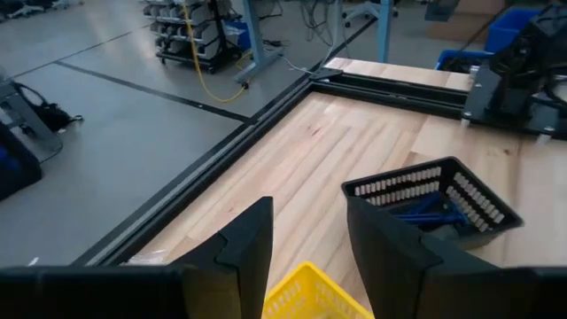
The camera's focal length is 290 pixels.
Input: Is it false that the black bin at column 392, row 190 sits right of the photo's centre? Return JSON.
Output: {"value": "no"}
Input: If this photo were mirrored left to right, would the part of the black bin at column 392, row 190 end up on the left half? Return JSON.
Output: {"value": "yes"}
